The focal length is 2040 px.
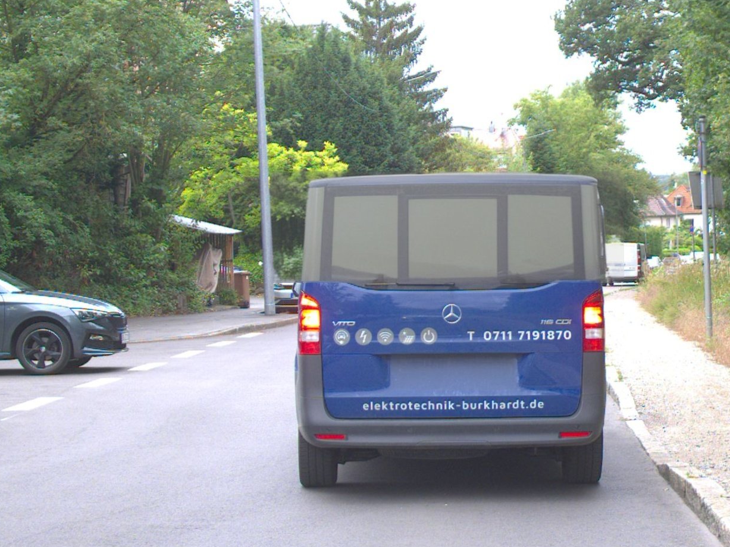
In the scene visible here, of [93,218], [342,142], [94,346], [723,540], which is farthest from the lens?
[342,142]

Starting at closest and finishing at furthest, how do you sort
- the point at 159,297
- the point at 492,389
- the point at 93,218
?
the point at 492,389 → the point at 93,218 → the point at 159,297

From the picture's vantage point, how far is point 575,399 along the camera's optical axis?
38.1ft

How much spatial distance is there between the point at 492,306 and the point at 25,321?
13601mm

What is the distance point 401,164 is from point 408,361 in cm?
5572

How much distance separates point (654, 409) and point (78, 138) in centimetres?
2077

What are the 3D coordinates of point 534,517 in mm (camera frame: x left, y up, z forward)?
(-944, -1352, 11331)

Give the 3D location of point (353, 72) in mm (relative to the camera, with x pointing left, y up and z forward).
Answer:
(365, 6613, 67689)

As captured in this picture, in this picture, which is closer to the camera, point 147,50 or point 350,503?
point 350,503

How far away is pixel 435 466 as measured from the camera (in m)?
11.8

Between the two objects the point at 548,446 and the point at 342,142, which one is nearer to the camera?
the point at 548,446

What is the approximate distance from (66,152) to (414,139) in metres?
32.1

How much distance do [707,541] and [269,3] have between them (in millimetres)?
35767

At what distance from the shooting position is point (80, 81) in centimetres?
3749

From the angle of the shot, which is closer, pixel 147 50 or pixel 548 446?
pixel 548 446

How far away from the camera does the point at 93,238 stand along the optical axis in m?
38.1

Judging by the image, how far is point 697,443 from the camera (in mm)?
15357

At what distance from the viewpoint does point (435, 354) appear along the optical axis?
1159 cm

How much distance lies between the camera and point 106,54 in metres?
36.4

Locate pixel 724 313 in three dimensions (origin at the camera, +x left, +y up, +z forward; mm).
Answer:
(-4916, -549, 27730)

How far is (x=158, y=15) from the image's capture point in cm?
3814

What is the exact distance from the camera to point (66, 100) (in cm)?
3968

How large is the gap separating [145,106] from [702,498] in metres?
27.2
